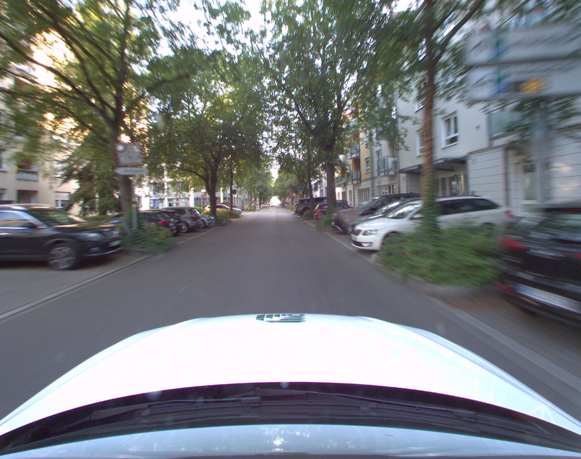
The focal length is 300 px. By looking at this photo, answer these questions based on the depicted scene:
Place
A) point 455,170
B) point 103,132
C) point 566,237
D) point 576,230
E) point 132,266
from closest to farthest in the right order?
point 566,237 < point 576,230 < point 132,266 < point 103,132 < point 455,170

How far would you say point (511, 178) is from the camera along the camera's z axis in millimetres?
11768

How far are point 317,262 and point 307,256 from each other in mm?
802

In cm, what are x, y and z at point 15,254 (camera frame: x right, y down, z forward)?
(-714, 64, 750)

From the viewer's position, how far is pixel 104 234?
819cm

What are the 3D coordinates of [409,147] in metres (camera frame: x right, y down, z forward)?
(7.97, -5.48, 20.06)

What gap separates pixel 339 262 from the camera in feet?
25.7

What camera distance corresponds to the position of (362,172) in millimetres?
31310

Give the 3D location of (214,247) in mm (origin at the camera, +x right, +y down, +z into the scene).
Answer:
(-2822, 635, 11005)

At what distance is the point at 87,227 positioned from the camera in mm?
7873

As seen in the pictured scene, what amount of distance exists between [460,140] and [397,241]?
10.6m

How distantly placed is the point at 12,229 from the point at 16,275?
1.41 meters

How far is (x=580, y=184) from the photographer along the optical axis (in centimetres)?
927

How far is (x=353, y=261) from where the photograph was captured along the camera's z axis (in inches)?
312

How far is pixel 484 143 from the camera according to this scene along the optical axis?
13.0 meters

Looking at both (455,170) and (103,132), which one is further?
(455,170)

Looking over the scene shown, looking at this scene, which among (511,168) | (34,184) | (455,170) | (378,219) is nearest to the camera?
(378,219)

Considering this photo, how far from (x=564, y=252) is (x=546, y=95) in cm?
302

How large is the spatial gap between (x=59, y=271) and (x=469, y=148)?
16355 mm

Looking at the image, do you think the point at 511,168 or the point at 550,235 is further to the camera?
the point at 511,168

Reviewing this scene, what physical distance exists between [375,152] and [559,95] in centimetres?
2285

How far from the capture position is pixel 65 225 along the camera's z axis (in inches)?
307

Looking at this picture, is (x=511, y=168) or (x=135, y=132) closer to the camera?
(x=511, y=168)
